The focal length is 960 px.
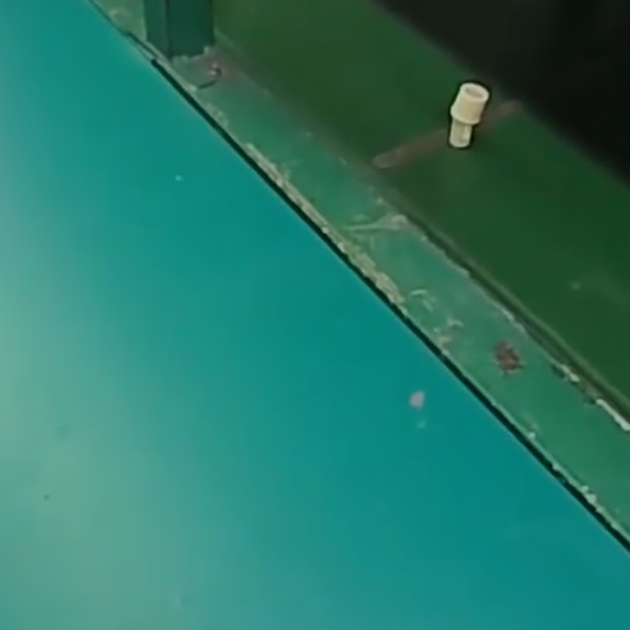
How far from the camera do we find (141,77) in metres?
0.691

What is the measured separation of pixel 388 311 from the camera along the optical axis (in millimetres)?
541

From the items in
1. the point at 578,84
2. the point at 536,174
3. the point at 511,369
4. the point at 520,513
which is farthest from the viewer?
the point at 578,84

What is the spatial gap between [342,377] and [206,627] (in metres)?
0.151

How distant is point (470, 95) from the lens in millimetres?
628

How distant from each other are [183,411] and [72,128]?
0.254m

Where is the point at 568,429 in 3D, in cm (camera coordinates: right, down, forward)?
(12.7, 5.7, 48.6)

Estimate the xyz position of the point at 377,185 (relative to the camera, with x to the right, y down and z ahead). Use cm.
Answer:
(4.0, -8.3, 61.9)

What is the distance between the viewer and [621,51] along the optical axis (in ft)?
2.964

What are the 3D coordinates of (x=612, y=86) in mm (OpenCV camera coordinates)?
(284, -219, 918)

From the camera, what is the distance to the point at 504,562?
0.443 m

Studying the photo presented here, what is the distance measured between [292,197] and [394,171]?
78 millimetres

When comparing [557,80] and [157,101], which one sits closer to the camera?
[157,101]

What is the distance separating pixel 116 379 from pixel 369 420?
13.9 centimetres

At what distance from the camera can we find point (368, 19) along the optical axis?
839 millimetres

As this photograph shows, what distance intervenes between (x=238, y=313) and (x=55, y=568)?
17.4 cm

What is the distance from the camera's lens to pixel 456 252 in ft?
1.911

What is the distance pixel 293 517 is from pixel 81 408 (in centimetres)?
12.8

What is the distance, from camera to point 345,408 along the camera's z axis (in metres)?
0.507

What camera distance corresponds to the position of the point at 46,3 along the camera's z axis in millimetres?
754

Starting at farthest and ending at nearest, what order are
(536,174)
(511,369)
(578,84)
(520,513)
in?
(578,84), (536,174), (511,369), (520,513)

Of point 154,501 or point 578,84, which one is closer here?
point 154,501
